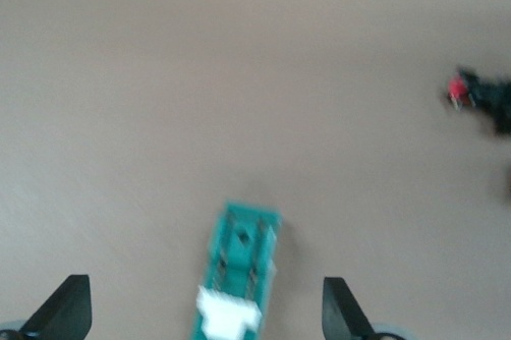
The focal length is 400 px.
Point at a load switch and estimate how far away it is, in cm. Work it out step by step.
Pixel: (238, 278)
Opposite edges: (199, 288), (267, 303)
Size in the image = sqrt((267 - 199)^2 + (303 - 288)^2) = 70 px
Physical size: about 4.6 cm
Distance from the camera = focal length * physical size / size in the image = 400 * 4.6 / 70 = 26.3 cm
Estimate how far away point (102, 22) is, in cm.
41.7
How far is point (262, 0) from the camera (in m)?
0.41
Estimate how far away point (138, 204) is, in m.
0.33
